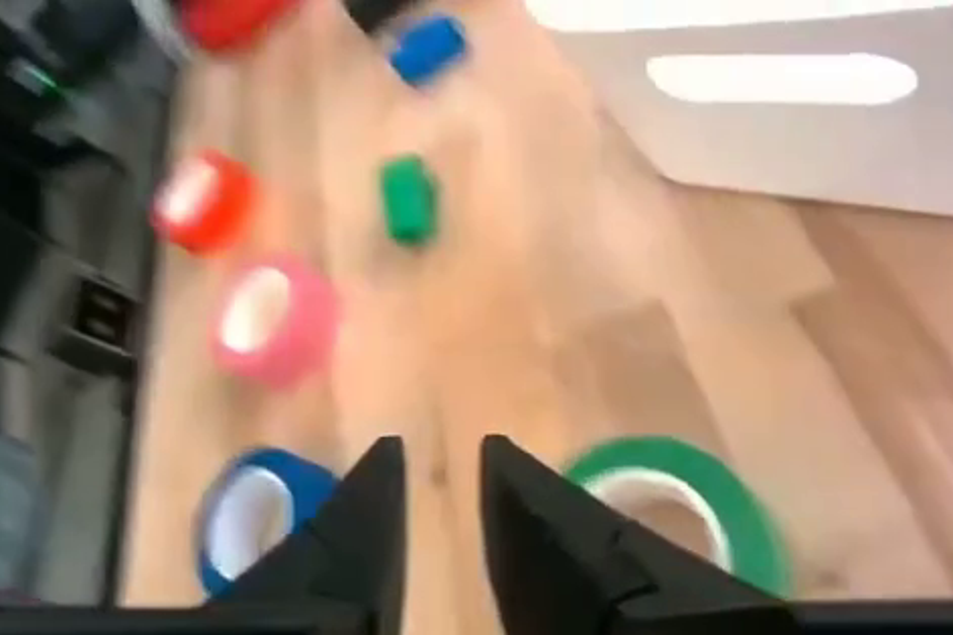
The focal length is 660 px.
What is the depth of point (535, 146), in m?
0.274
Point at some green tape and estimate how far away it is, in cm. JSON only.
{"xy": [632, 456], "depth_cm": 17.4}
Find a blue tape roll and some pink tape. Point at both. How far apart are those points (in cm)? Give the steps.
Blue tape roll: at (272, 488), depth ≈ 25.5 cm
Pink tape: at (278, 314), depth ≈ 29.9 cm
Gap in the image plane ≈ 7.1 cm
Depth gap = 29.9 − 25.5 = 4.4 cm
Total distance = √(gap in the image plane² + depth gap²) = √(7.1² + 4.4²) = 8.4 cm
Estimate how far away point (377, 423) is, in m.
0.266
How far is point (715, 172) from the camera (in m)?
0.205
